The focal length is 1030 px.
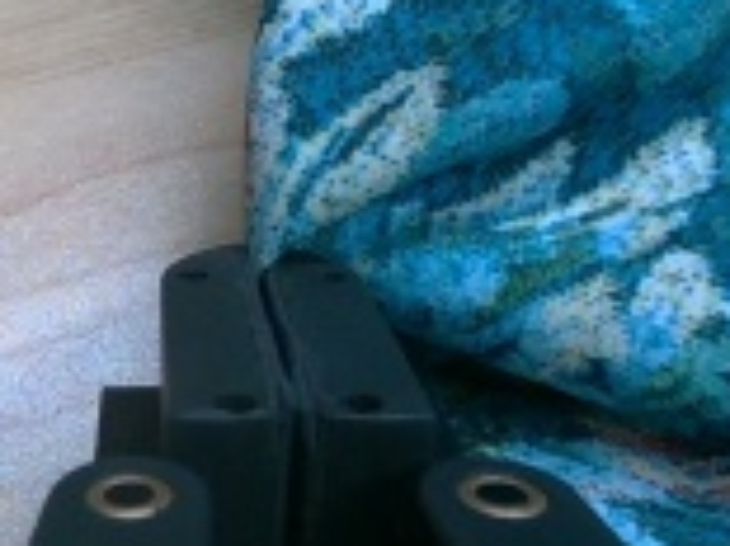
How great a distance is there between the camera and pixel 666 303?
95mm

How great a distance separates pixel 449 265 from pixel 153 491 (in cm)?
3.8

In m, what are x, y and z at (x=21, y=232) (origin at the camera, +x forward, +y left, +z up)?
(0.116, 0.041, 0.005)

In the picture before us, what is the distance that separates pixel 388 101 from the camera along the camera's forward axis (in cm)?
9.9

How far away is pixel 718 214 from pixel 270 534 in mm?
50

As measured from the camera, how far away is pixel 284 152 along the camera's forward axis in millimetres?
100

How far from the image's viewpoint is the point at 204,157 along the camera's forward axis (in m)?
0.13

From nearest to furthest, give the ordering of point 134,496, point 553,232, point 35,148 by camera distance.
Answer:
1. point 134,496
2. point 553,232
3. point 35,148

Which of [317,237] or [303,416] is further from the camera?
[317,237]

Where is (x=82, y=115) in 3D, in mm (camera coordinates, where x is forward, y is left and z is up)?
(128, 36, 20)

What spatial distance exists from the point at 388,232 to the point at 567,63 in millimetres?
22

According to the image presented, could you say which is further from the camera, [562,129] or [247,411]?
[562,129]

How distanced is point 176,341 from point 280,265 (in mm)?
17

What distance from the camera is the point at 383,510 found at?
76mm

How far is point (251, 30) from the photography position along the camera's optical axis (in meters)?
0.14

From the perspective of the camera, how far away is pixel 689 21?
0.10 m

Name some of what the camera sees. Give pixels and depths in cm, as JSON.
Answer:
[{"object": "cloth", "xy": [685, 68], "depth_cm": 10.1}]

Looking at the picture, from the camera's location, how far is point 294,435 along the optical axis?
7.7 cm
